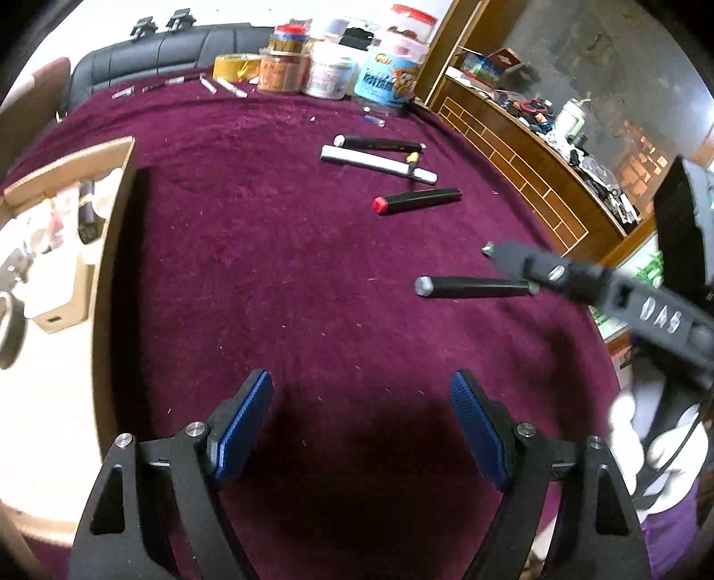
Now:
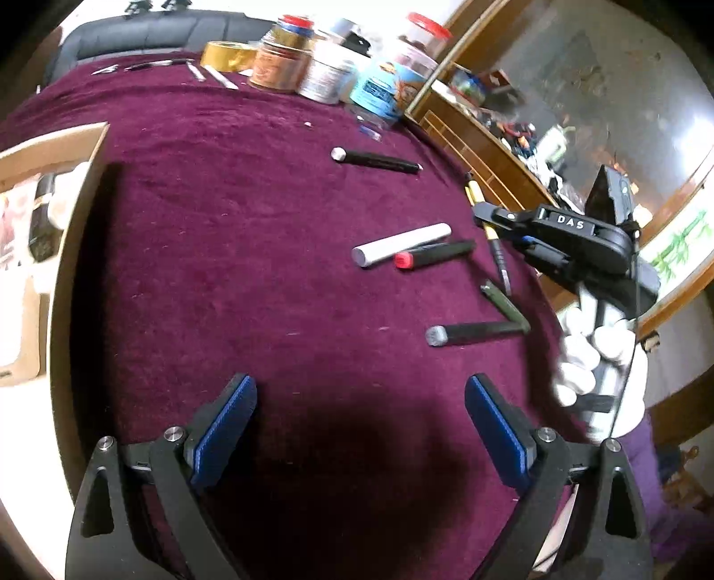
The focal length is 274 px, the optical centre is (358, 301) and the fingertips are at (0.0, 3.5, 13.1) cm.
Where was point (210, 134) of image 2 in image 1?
[223, 137]
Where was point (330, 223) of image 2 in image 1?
[331, 199]
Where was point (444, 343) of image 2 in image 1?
[432, 293]
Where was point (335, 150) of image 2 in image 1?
[337, 138]
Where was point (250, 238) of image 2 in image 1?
[256, 213]
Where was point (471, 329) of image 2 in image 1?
[465, 283]
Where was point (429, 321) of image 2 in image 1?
[420, 274]
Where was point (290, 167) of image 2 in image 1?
[294, 157]
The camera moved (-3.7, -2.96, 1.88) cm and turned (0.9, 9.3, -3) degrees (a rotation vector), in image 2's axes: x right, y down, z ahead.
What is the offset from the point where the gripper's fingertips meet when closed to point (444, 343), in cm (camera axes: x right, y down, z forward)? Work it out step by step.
Same point in image 1: (432, 293)
Lens distortion: small
Without the rotation = (432, 293) rotated by (-0.9, -9.3, 3) degrees = (386, 300)
Shift in x = 386 − 444 = -58 px
Pixels from centre = 386 − 358 = 28 px
Depth = (focal length × move right − pixels from centre × move ahead) / shift = (274 × (-3.7) − 28 × 1.88) / (-58) = (-1013.8 − 52.64) / (-58) = -1066.44 / (-58) = 18.4 cm
Right of the camera ≈ 6.0 cm
Down from the camera ≈ 3.0 cm
Offset = (right, down, depth) − fingertips = (6.0, 3.0, 18.4) − (0.0, 3.5, 13.1) = (6.0, -0.5, 5.3) cm
Is that point where the fingertips would close? no
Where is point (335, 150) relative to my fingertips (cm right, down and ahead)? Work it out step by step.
Same point in image 1: (337, 138)
Lens distortion: large, but it mostly cancels out here
Without the rotation = (337, 138) rotated by (-0.9, -9.3, 3) degrees = (300, 138)
Shift in x = 300 − 335 = -35 px
Pixels from centre = 300 − 358 = -58 px
Depth = (focal length × move right − pixels from centre × move ahead) / shift = (274 × (-3.7) − (-58) × 1.88) / (-35) = (-1013.8 − (-109.04)) / (-35) = -904.76 / (-35) = 25.9 cm
Right of the camera ≈ -2.4 cm
Down from the camera ≈ -16.0 cm
Offset = (right, down, depth) − fingertips = (-2.4, -16.0, 25.9) − (0.0, 3.5, 13.1) = (-2.4, -19.5, 12.8) cm
Is that point where the fingertips would close? no
